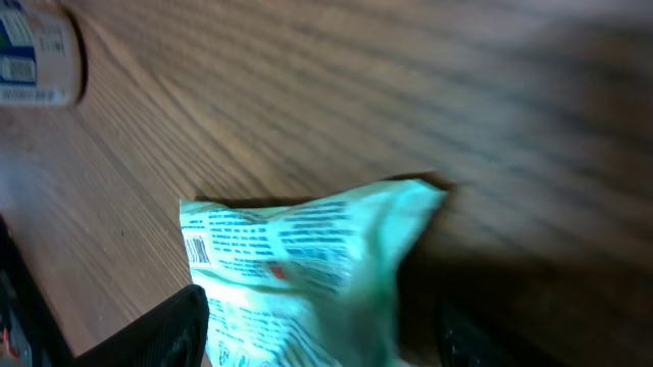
Would an on-camera flash light the small jar at 42,66 less strongly than the teal packet at 296,264? Yes
When packing items in order from the camera's right side to its left side, would the gripper be packed before the small jar at 42,66? Yes
Which sits closer to the frame's left border: the teal packet at 296,264 or the small jar at 42,66? The small jar
Suppose the teal packet at 296,264 were placed in the small jar at 42,66's spot. Would it appear smaller in the camera image than it does now? Yes
